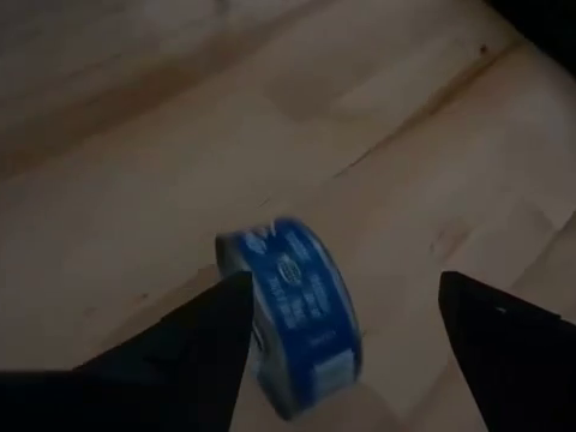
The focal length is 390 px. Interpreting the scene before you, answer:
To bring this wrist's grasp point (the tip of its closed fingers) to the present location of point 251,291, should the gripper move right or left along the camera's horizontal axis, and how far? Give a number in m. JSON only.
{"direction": "left", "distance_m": 0.027}

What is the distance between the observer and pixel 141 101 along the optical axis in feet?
0.862

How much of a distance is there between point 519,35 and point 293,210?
0.305 metres

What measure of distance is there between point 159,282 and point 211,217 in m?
0.048

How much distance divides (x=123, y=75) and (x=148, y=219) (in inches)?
4.26

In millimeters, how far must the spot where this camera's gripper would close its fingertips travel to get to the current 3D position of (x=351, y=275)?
129

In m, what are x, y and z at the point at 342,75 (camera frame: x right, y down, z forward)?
(0.043, -0.110, 0.302)

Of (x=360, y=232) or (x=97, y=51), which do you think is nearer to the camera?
(x=360, y=232)

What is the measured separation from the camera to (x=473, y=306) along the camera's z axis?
0.274 ft

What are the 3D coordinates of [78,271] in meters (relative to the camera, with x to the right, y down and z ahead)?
(-0.110, 0.030, 0.213)

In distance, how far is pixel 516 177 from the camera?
28.9cm

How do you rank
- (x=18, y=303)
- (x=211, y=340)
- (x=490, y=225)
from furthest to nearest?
(x=490, y=225) > (x=18, y=303) > (x=211, y=340)

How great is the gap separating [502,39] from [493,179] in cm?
16.6

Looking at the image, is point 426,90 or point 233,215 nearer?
point 233,215

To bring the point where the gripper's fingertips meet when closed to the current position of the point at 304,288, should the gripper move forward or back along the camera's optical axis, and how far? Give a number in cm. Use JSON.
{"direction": "forward", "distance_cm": 3.2}

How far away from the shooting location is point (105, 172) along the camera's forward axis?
0.782 feet

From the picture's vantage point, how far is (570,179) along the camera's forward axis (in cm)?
29.7

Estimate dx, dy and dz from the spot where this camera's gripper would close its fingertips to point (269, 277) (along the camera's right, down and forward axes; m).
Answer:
(-0.025, 0.002, 0.032)

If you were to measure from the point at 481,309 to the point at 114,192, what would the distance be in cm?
21.2

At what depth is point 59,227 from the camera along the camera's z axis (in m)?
0.221

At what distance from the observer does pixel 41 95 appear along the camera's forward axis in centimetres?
25.3

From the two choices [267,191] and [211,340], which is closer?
[211,340]

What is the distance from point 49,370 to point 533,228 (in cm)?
31.0

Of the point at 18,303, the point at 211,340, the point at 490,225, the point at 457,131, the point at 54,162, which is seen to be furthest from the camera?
the point at 457,131

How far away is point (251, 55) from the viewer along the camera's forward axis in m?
0.295

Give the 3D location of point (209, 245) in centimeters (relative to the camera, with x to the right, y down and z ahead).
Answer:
(-4.5, 1.7, 23.0)

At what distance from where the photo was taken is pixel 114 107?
0.258 metres
